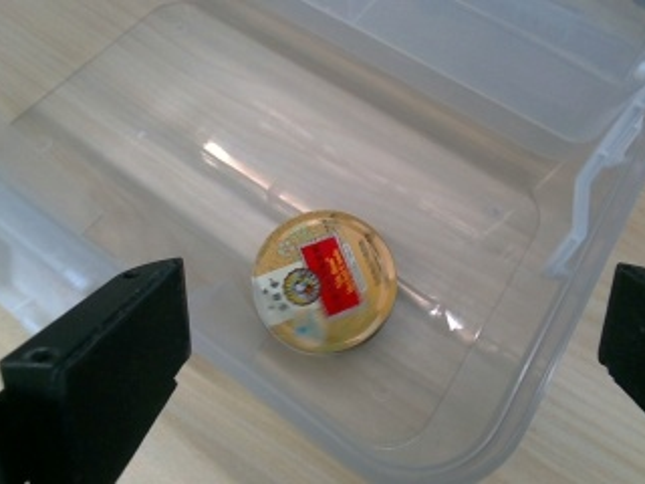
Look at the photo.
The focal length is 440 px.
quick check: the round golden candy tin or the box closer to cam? The round golden candy tin
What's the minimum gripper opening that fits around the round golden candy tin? 2.7 inches
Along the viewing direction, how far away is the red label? 8.3 inches
